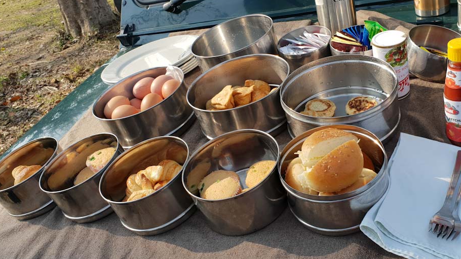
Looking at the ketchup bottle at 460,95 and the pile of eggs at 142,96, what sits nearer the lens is the ketchup bottle.
